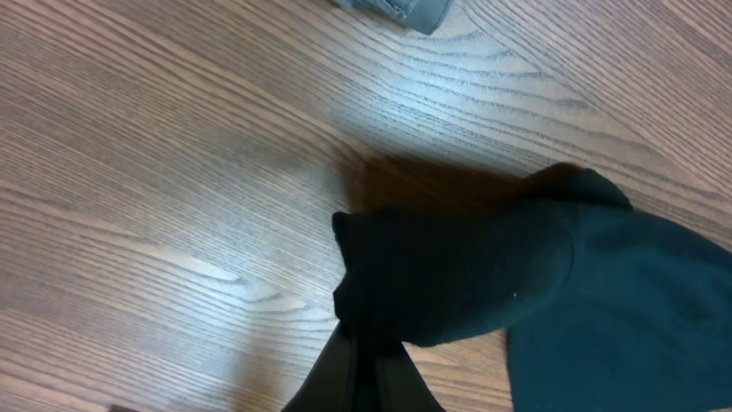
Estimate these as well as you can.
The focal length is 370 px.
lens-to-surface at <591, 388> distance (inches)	17
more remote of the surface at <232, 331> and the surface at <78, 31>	surface at <232, 331>
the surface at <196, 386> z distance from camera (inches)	15
